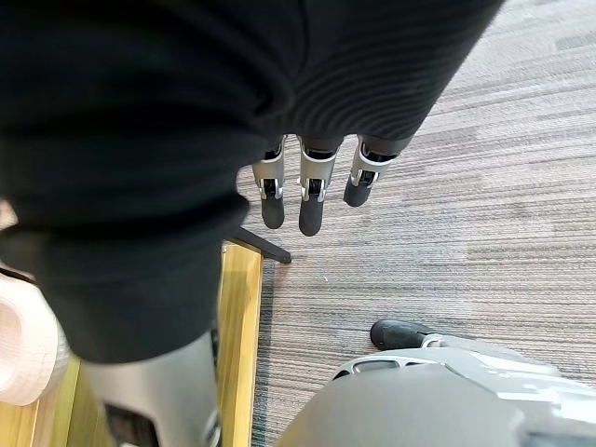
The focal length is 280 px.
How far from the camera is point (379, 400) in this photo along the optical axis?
0.110 metres

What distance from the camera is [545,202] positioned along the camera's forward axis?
47.6cm

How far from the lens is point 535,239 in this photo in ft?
1.542

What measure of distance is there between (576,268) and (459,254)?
0.548 ft

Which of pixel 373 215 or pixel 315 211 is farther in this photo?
pixel 373 215

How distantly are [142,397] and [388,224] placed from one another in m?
0.561

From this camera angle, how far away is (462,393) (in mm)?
108

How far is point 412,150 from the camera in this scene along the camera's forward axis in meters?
0.583

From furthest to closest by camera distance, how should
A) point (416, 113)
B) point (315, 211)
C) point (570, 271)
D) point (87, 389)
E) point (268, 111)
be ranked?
point (570, 271)
point (87, 389)
point (315, 211)
point (416, 113)
point (268, 111)

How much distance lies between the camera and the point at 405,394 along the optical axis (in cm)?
11.1

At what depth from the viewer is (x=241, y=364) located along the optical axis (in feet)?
1.721

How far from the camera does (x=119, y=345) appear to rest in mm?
53

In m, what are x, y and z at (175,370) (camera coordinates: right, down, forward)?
(-0.025, 0.029, 0.060)

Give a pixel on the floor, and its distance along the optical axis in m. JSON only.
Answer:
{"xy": [466, 185], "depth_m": 0.528}

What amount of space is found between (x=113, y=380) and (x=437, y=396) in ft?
0.360

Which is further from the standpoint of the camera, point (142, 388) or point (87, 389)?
point (87, 389)

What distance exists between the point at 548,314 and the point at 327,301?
36.3 centimetres

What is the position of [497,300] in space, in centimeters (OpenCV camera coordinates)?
(35.0, 11.0, 47.3)
